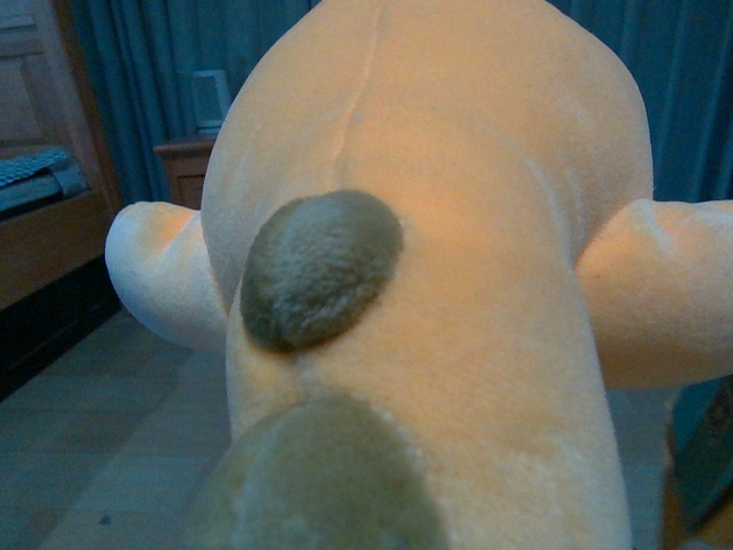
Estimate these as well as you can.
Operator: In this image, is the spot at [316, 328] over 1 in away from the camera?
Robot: yes
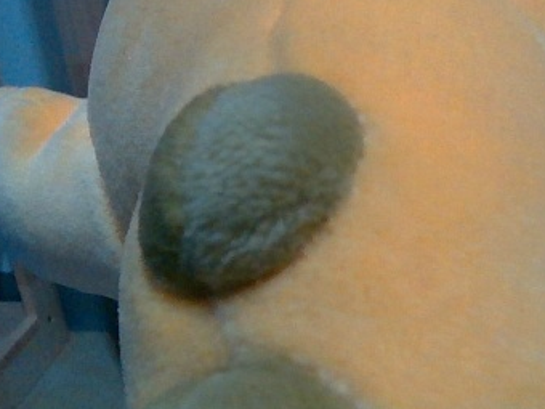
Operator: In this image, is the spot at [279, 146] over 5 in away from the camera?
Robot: no
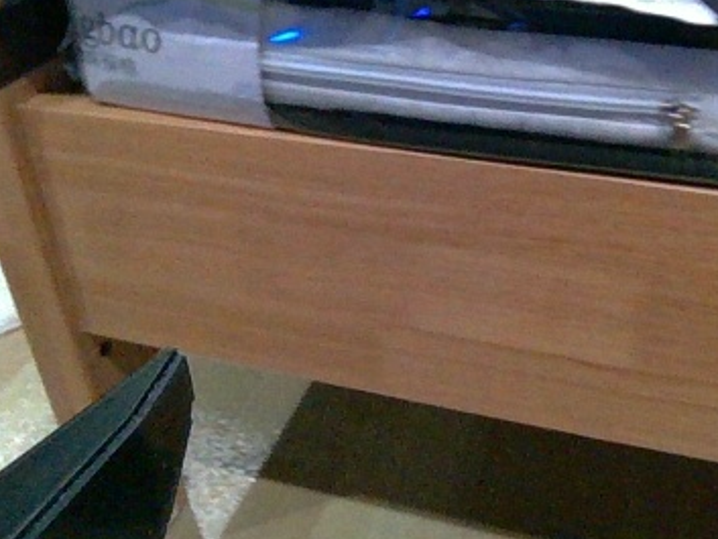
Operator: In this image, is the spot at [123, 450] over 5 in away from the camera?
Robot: no
